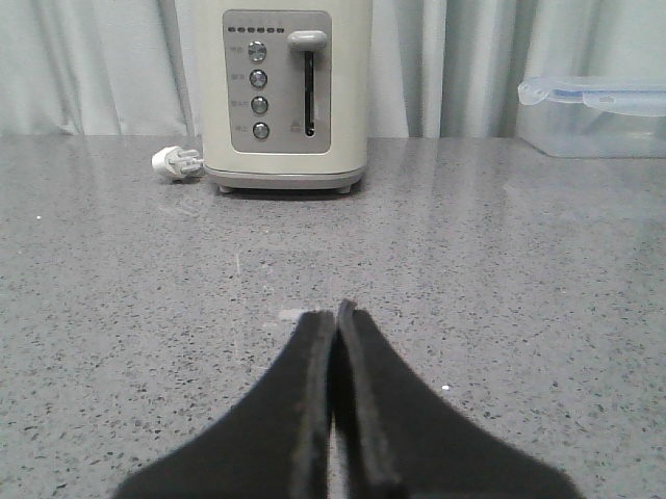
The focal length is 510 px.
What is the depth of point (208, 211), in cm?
42.7
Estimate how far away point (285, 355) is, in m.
0.10
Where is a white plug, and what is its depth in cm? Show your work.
Position in the image: (177, 163)
Edges: (177, 147), (177, 179)
Apparent size = 179 - 147 = 32 px
Real size ~ 3.2 cm
Depth = focal length * real size / apparent size = 510 * 3.2 / 32 = 51.0 cm
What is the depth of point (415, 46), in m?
0.66
